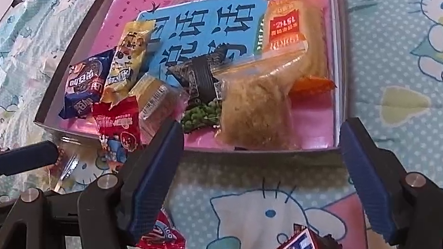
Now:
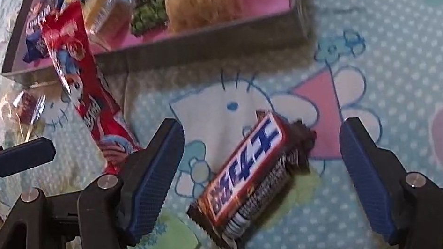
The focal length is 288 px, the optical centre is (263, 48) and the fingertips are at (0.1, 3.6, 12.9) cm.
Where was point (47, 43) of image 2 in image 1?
[96, 122]
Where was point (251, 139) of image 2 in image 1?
[287, 248]
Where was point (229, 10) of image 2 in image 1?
[280, 135]
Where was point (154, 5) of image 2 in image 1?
[206, 108]
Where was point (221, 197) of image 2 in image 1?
out of view
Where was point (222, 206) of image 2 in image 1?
out of view
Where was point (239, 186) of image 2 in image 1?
out of view
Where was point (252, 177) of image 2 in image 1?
out of view
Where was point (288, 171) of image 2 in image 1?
out of view
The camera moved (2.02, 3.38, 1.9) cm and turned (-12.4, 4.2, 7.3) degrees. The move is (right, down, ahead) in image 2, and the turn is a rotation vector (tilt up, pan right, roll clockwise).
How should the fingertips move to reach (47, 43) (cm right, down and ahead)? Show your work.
Same point in image 1: (96, 122)
Lens distortion: too large to triangulate
Estimated depth ~ 14.3 cm
Right of the camera ~ -13.5 cm
Down from the camera ~ -0.3 cm
From the fingertips = (right, down, depth) - fingertips = (-13.5, -0.3, 14.3) - (0.1, 3.6, 12.9) = (-13.6, -3.9, 1.4) cm
Between the fingers? no
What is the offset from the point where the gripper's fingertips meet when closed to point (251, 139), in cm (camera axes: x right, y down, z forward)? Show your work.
Same point in image 1: (287, 248)
Lens distortion: too large to triangulate
Estimated depth ~ 13.1 cm
Right of the camera ~ -0.6 cm
Down from the camera ~ 4.3 cm
From the fingertips = (right, down, depth) - fingertips = (-0.6, 4.3, 13.1) - (0.1, 3.6, 12.9) = (-0.7, 0.7, 0.2) cm
Between the fingers? yes
